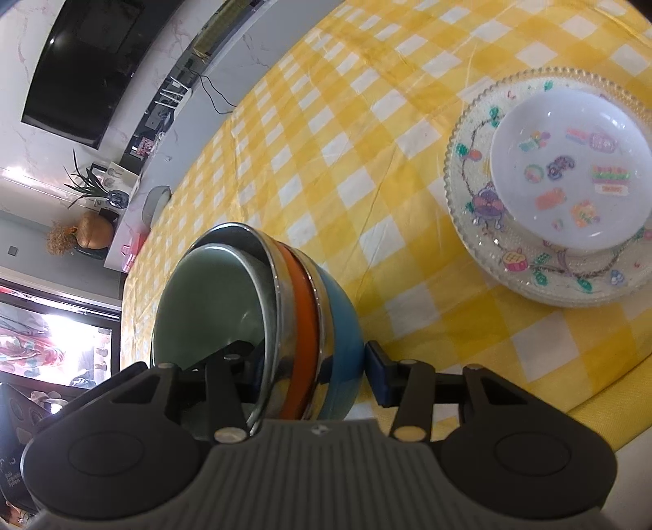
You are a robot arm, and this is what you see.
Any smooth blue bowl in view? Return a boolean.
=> true
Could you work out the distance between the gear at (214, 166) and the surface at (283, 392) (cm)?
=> not in the image
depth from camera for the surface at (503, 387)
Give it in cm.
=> ~7.2 centimeters
